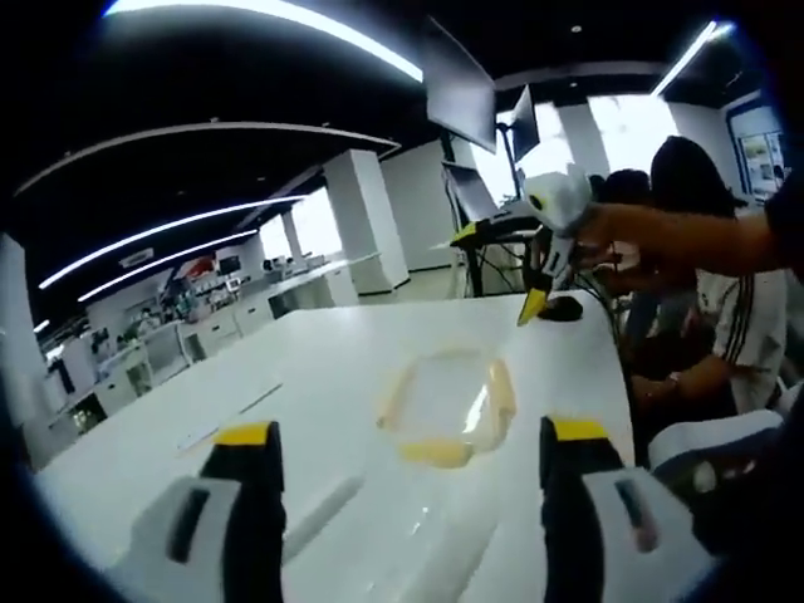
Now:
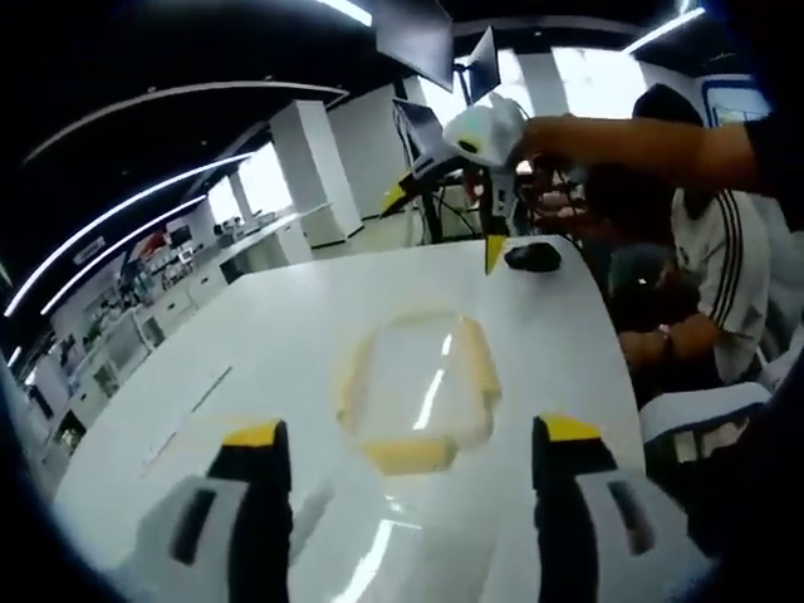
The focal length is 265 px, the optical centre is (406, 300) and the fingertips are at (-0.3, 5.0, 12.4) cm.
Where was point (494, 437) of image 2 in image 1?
[506, 444]
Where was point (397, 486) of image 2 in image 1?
[422, 477]
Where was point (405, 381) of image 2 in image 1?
[438, 401]
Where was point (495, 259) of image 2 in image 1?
[532, 312]
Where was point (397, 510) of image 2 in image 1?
[419, 495]
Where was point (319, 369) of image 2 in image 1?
[365, 389]
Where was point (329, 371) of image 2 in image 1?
[374, 390]
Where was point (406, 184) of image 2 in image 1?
[462, 241]
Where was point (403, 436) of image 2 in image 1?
[431, 439]
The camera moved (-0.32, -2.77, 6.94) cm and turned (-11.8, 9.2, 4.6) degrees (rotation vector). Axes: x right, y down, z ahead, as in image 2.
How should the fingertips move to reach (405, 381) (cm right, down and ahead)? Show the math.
Same point in image 1: (438, 401)
Lens distortion: too large to triangulate
Depth ≈ 27.9 cm
Right of the camera ≈ -0.2 cm
Down from the camera ≈ 8.8 cm
Offset = (right, down, depth) - fingertips = (-0.2, 8.8, 27.9) - (-0.3, 5.0, 12.4) = (0.1, 3.8, 15.5) cm
Between the fingers? no
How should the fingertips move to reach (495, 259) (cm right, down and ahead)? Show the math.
Same point in image 1: (532, 312)
Lens distortion: too large to triangulate
Depth ≈ 29.1 cm
Right of the camera ≈ 10.3 cm
Down from the camera ≈ -4.7 cm
Offset = (right, down, depth) - fingertips = (10.3, -4.7, 29.1) - (-0.3, 5.0, 12.4) = (10.6, -9.7, 16.7) cm
Between the fingers? no
